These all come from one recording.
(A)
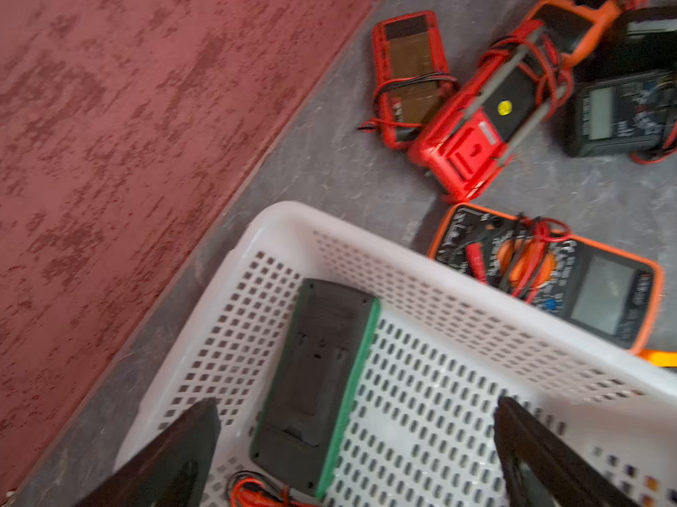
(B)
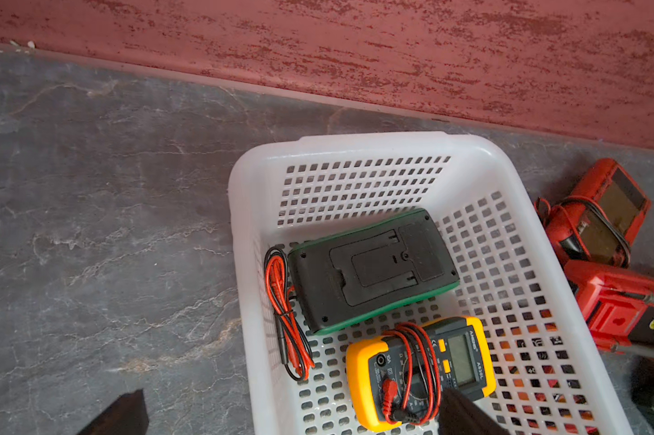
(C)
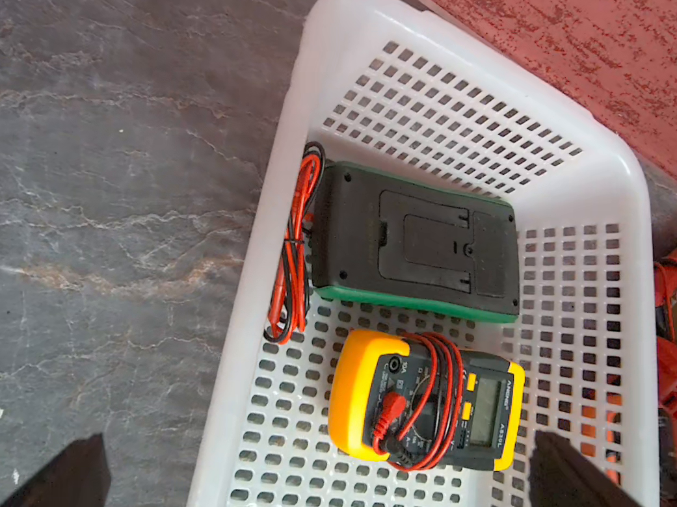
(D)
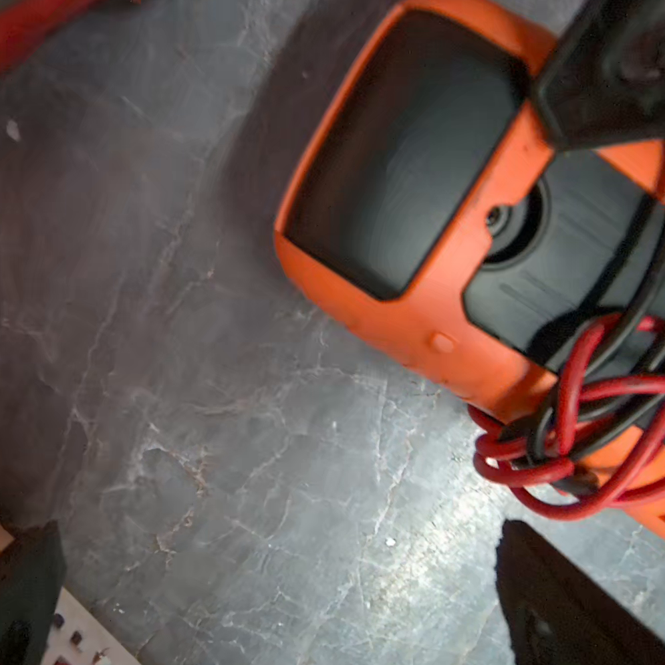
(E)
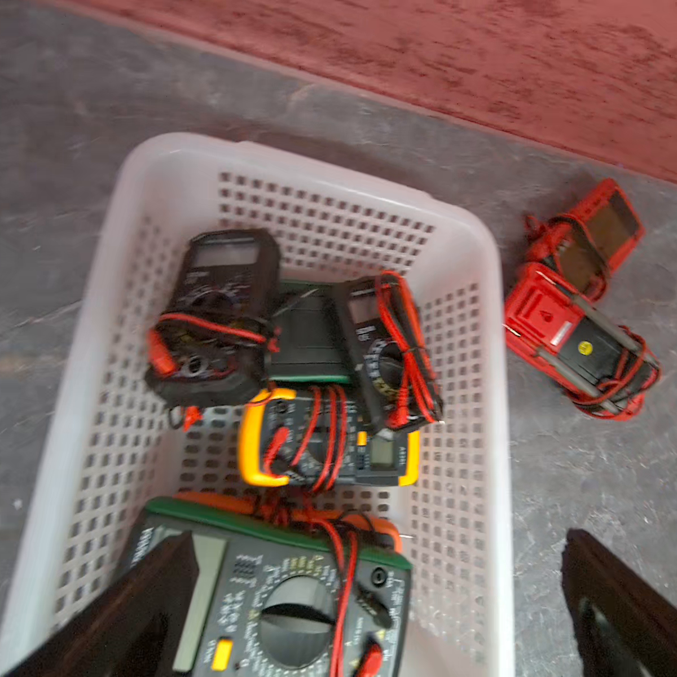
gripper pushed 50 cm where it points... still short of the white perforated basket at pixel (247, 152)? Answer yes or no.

No

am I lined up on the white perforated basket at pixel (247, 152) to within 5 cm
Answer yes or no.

No

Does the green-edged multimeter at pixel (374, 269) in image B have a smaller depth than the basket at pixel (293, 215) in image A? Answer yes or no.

No

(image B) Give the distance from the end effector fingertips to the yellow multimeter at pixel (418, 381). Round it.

About 20 cm

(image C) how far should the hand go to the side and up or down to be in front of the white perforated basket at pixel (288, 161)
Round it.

Left by 1 cm; up by 2 cm

